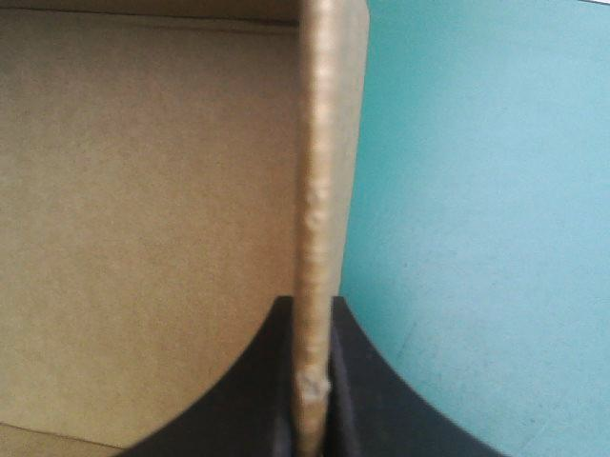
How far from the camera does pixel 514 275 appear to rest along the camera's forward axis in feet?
1.00

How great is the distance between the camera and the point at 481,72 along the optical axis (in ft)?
1.19

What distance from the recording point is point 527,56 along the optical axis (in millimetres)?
361

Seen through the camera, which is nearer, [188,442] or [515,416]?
[188,442]

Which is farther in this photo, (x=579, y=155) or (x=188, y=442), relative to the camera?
(x=579, y=155)

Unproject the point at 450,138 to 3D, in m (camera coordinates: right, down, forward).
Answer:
(0.108, -0.050, 0.350)

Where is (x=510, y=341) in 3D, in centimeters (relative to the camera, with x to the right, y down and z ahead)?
(12.7, 8.3, 29.2)

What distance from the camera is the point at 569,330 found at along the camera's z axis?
0.29m

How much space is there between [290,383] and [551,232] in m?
0.28

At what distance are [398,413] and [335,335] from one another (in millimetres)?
27

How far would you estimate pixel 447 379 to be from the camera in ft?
0.96

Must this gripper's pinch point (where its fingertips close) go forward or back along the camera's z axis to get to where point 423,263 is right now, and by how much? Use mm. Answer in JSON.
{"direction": "forward", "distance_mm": 198}

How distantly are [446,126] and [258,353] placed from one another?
0.991ft

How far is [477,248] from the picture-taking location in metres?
0.32

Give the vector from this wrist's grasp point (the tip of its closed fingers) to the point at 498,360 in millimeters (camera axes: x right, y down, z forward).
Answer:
(118, 62, 168)

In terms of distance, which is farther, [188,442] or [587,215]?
[587,215]

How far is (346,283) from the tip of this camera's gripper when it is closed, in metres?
0.21

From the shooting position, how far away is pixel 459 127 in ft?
1.15

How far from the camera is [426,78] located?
37.3 centimetres

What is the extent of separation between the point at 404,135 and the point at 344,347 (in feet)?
0.94

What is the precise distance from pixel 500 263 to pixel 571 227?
0.05 metres

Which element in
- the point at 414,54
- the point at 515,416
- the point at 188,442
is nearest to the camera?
the point at 188,442

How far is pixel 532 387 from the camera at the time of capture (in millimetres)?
281

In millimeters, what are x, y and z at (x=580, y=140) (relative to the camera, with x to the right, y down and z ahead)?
(192, -46, 329)

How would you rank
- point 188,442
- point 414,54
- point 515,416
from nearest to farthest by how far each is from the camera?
1. point 188,442
2. point 515,416
3. point 414,54

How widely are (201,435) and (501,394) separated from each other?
269 millimetres

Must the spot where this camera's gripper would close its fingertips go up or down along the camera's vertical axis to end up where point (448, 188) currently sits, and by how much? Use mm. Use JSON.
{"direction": "up", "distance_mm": 45}
